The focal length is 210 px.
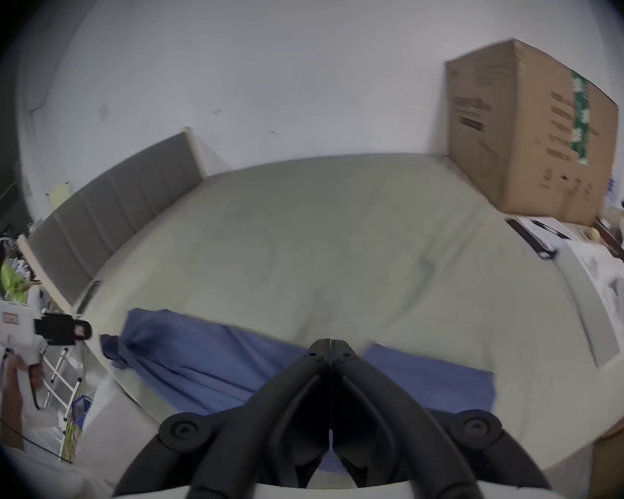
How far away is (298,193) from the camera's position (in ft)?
2.29

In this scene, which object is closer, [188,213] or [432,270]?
[432,270]

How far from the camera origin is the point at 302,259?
0.42 metres

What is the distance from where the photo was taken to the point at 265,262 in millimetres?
440

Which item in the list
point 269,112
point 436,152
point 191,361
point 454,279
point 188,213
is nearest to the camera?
point 191,361

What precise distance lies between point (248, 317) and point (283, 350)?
0.10 meters

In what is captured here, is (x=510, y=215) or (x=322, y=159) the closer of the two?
(x=510, y=215)

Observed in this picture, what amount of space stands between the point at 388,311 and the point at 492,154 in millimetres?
597

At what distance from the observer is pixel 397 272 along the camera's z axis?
35.1 centimetres

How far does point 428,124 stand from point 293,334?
1.09m

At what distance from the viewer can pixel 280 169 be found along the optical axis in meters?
0.99

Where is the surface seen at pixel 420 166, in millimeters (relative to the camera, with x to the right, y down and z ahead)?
(445, -353, 763)

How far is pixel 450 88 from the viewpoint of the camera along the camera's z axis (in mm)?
641

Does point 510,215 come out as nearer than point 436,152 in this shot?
Yes

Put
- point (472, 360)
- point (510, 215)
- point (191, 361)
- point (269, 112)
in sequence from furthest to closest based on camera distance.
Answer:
point (269, 112), point (510, 215), point (191, 361), point (472, 360)

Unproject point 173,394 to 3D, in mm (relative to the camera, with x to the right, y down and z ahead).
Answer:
(-203, 203, 214)

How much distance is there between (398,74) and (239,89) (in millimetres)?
828

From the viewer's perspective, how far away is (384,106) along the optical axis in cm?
83.8

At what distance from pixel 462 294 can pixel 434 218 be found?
232mm

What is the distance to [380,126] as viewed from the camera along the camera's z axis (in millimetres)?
906

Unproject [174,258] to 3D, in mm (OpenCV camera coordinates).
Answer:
(-399, 24, 532)

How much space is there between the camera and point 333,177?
772 millimetres

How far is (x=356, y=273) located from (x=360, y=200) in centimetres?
28.7
